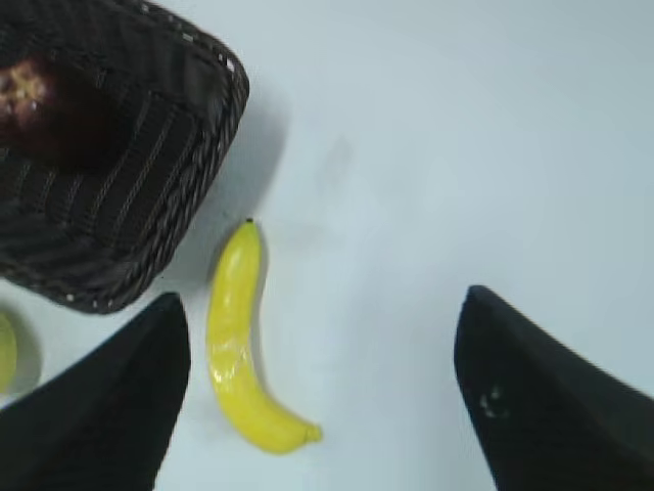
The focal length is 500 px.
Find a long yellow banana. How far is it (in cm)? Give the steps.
Position in the image: (237, 343)
Opposite edges: (220, 257), (281, 453)
Apparent size = √((281 - 220)² + (453 - 257)²) = 205 px
Real size ≈ 15.6 cm
Depth = focal length × real size / apparent size = 500 × 15.6 / 205 = 38.0 cm
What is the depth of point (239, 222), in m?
0.403
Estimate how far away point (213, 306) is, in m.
0.379
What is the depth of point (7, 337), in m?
0.380
